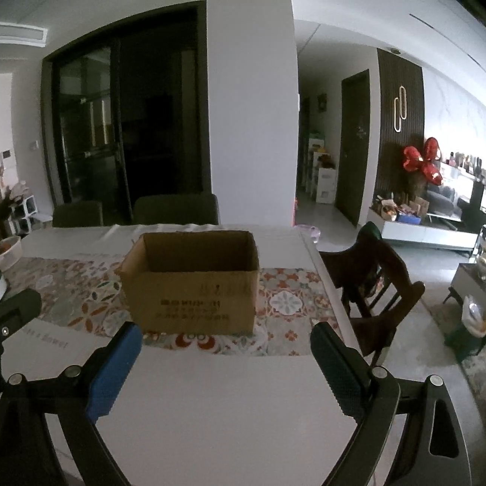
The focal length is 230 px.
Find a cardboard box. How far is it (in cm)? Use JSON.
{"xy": [184, 282], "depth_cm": 35.0}
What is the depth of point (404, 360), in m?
0.961
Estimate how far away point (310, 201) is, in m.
3.566
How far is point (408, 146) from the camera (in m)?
1.736
